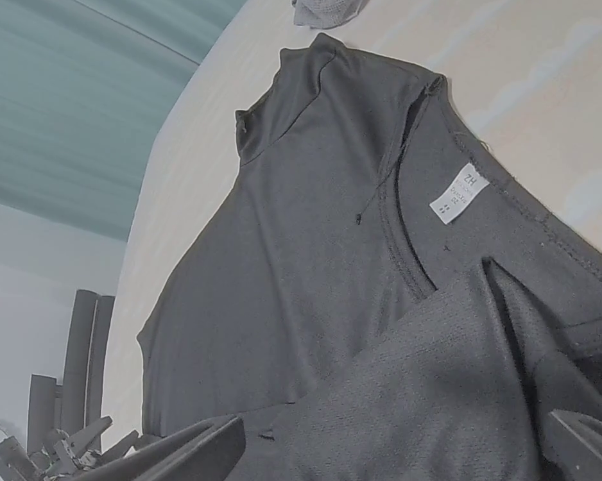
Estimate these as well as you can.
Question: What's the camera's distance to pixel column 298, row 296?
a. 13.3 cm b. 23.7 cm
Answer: b

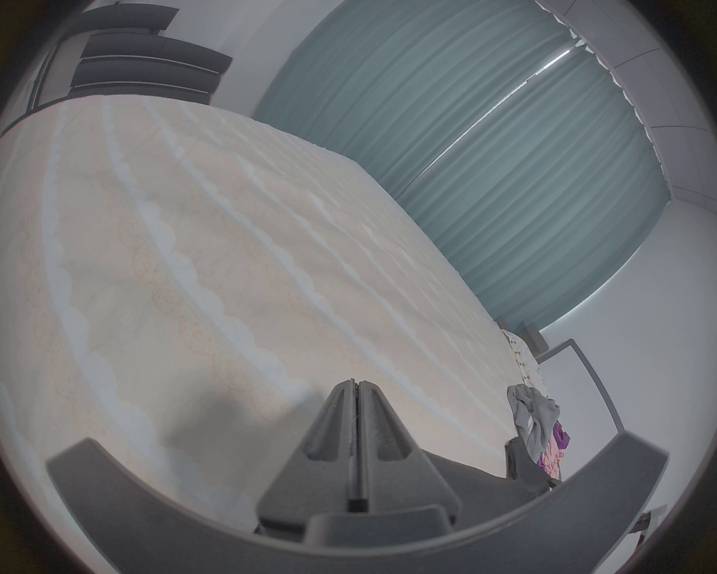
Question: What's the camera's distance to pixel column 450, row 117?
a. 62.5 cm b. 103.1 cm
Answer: b

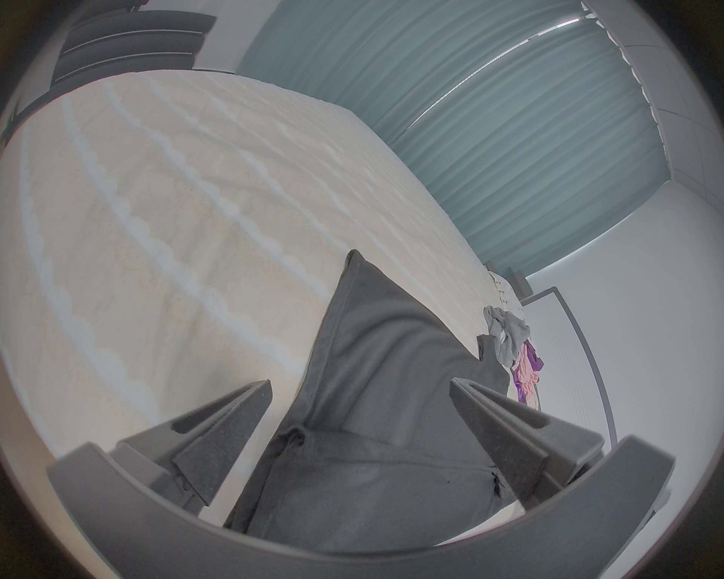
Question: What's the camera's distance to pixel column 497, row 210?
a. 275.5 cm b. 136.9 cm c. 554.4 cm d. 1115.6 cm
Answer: b

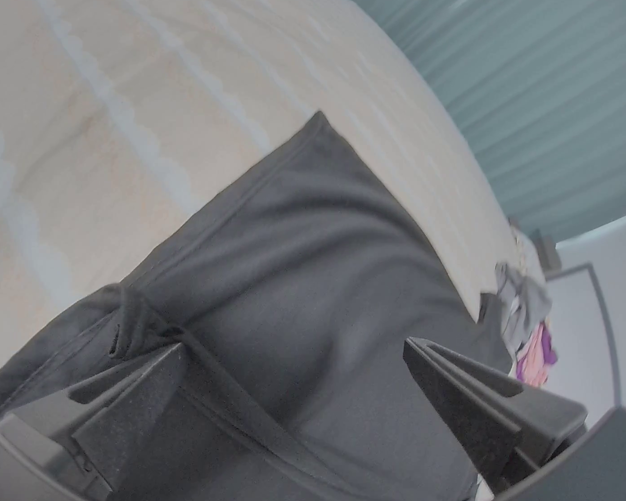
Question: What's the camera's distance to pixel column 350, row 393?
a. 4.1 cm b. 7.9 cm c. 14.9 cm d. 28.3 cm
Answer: c

